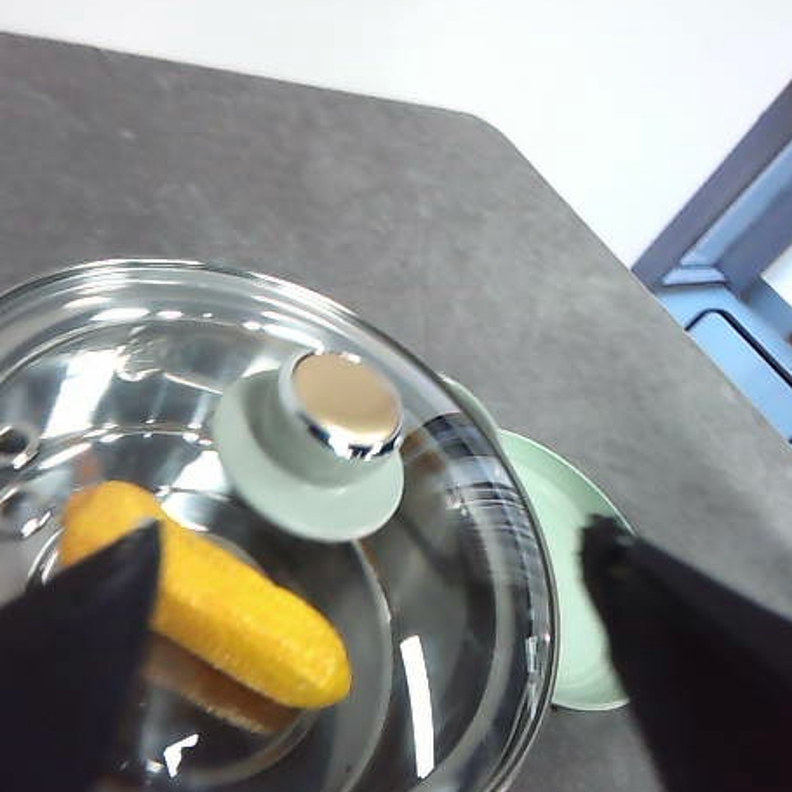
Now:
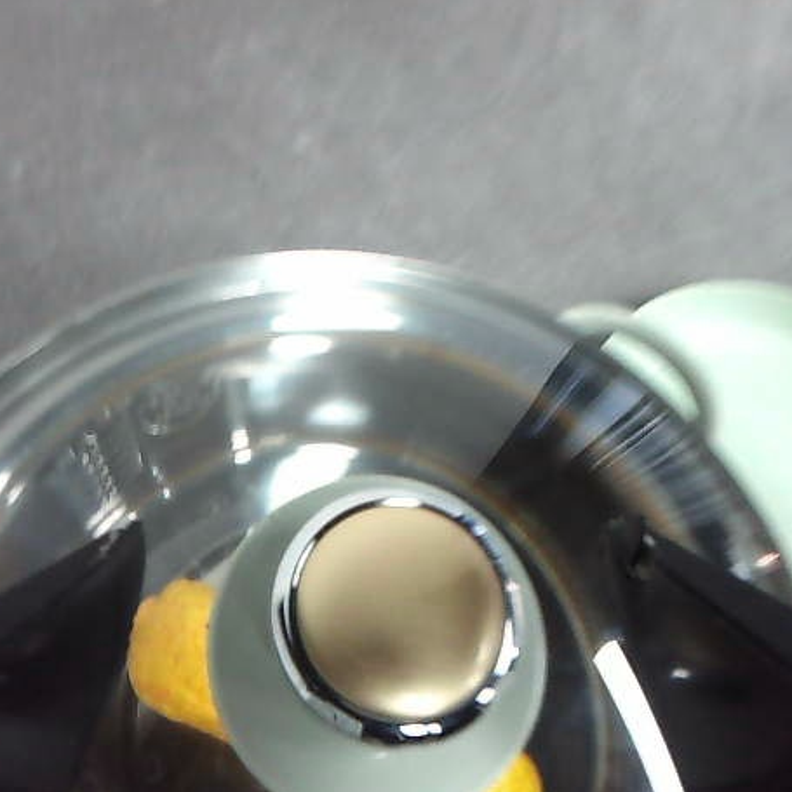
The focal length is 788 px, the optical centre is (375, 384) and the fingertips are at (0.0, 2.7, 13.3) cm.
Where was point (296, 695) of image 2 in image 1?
[283, 416]
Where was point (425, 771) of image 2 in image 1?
[332, 502]
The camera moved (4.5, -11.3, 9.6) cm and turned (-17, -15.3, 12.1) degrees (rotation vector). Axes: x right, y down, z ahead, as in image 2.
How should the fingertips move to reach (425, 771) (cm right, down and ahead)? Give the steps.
Same point in image 1: (332, 502)
Lens distortion: small
Without the rotation = (332, 502) rotated by (17, 15.3, -12.1) degrees = (546, 250)
Shift in y = 250 - 771 = -521 px
Pixels from centre = 250 - 384 = -134 px
Depth = (focal length * move down - pixels from centre * move ahead) / shift = (788 * (-11.3) - (-134) * 9.6) / (-521) = (-8904.4 - (-1286.4)) / (-521) = -7618 / (-521) = 14.6 cm
Right of the camera = (x - centre x) * depth / focal length = (425 - 375) * 14.6 / 788 = 0.9 cm
Down from the camera = (y - centre y) * depth / focal length = (771 - 384) * 14.6 / 788 = 7.2 cm
From the fingertips = (right, down, depth) - fingertips = (0.9, 7.2, 14.6) - (0.0, 2.7, 13.3) = (0.9, 4.5, 1.3) cm
Is that point where the fingertips would close? no
